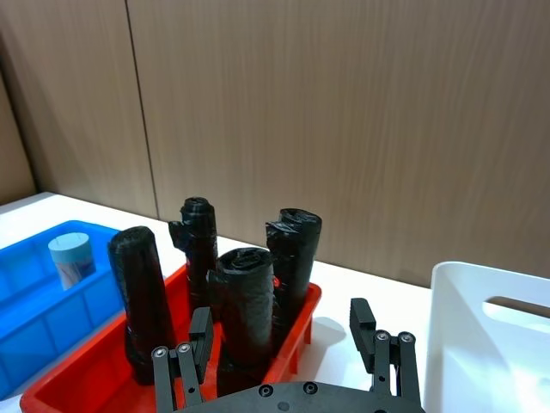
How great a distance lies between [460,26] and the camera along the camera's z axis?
373 millimetres

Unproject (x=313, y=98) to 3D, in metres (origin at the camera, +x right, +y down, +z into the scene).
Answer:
(0.055, -0.153, 0.477)

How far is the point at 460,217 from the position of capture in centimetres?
44.6

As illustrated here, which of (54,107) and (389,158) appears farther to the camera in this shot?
(54,107)

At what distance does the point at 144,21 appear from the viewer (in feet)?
1.817

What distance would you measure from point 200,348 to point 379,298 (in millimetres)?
393

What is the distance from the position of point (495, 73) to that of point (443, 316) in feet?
0.904

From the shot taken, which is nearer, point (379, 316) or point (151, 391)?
point (151, 391)

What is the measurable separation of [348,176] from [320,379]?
27.2 cm

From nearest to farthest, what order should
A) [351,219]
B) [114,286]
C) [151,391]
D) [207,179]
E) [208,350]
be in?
[208,350] < [151,391] < [114,286] < [351,219] < [207,179]

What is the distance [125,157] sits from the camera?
687mm

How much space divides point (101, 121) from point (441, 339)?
69.5 cm

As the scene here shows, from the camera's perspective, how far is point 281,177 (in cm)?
54.5

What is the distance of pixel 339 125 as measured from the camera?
0.473m

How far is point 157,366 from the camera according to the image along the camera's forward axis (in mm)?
125

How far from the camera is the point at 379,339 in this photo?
0.135m

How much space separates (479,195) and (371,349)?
1.226 feet

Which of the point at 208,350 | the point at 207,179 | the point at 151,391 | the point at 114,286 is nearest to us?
the point at 208,350

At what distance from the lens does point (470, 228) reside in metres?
0.445

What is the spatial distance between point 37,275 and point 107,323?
0.162 meters

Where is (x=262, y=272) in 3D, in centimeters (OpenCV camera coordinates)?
(-0.9, 5.0, 26.1)

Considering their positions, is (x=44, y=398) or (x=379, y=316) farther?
(x=379, y=316)

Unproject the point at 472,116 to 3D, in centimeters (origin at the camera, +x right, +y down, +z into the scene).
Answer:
(23.5, -10.7, 39.9)
